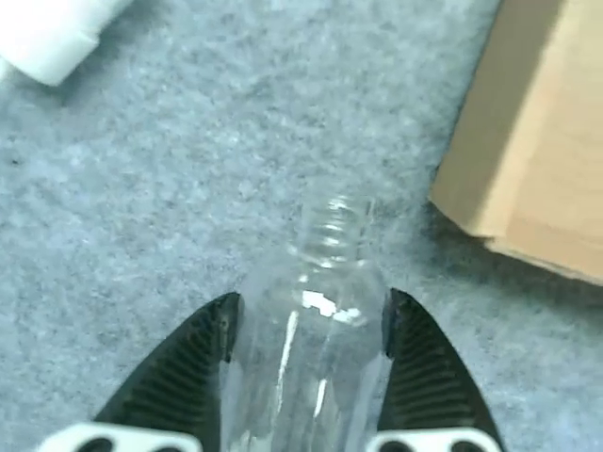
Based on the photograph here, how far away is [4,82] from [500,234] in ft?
0.45

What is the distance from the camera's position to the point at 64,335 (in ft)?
0.47

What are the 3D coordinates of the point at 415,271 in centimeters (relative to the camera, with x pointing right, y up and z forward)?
(3.1, -1.4, 12.8)

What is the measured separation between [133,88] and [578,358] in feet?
0.51

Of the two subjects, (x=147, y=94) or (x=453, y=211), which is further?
(x=147, y=94)

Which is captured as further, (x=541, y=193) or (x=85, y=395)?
(x=85, y=395)

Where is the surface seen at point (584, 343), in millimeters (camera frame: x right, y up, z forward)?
(84, -36, 131)

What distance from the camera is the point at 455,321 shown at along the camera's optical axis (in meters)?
0.13

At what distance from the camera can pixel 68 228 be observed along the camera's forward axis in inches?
5.19

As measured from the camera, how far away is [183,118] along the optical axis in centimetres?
12.1

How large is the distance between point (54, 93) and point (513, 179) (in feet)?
0.40

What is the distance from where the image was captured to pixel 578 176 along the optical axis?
118 millimetres

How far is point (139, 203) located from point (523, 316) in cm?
12.1

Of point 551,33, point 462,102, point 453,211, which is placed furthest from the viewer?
point 462,102

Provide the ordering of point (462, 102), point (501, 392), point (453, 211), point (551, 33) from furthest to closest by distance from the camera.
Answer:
point (501, 392) → point (462, 102) → point (453, 211) → point (551, 33)

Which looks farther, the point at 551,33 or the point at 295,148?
the point at 295,148

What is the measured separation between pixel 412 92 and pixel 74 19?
8.6cm

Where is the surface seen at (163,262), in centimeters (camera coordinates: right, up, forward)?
(-4.6, -1.1, 13.3)

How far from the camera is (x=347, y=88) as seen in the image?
0.12m

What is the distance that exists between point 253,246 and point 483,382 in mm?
86

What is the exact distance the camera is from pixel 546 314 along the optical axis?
0.425 feet

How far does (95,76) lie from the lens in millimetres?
119

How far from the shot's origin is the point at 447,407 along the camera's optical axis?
0.08m
